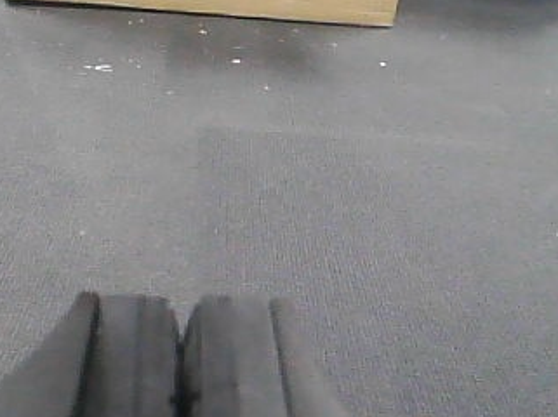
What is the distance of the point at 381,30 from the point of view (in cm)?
95.9

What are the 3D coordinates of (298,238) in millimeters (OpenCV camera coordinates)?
(10, 16, 467)

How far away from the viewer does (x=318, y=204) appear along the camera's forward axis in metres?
0.513

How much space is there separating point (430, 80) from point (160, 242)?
0.424 m

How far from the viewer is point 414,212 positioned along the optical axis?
519 millimetres

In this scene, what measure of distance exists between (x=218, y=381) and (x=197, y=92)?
60.4 centimetres

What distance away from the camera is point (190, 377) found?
0.096 metres

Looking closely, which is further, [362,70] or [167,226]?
[362,70]

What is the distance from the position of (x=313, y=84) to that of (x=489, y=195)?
0.231m

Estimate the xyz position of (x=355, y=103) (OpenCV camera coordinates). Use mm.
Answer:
(61, -85, 708)

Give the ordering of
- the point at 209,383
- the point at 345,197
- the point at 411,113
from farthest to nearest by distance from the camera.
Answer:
the point at 411,113 → the point at 345,197 → the point at 209,383

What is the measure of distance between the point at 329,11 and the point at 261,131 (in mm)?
387

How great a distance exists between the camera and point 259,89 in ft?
2.344

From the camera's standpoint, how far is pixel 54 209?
46.2 cm

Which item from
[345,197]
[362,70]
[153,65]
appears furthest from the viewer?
[362,70]

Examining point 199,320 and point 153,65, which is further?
point 153,65

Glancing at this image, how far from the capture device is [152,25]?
0.870 m

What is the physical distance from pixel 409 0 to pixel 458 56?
28.1cm

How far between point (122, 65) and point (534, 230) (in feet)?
1.241

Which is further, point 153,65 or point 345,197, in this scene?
point 153,65

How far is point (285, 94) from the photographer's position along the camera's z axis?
0.707 meters

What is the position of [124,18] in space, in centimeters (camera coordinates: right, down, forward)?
(-16.1, -19.9, 88.1)

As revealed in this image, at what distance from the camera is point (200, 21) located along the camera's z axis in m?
0.911
